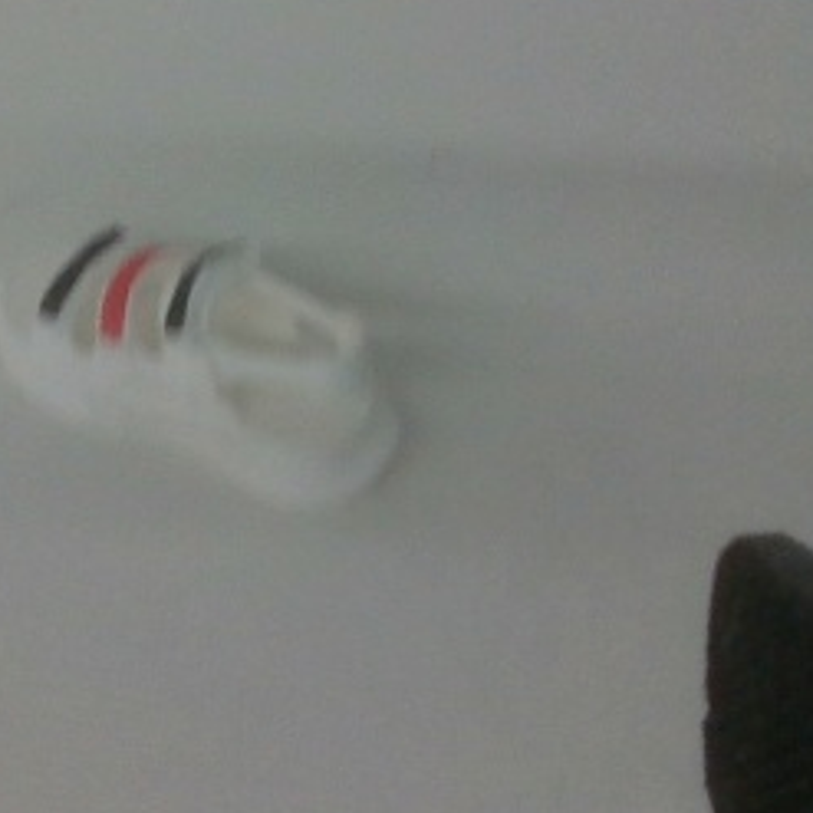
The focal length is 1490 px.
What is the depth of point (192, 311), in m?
0.412
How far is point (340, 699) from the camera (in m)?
0.388
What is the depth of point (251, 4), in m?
0.588
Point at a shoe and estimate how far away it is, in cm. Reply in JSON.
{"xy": [195, 360], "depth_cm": 40.6}
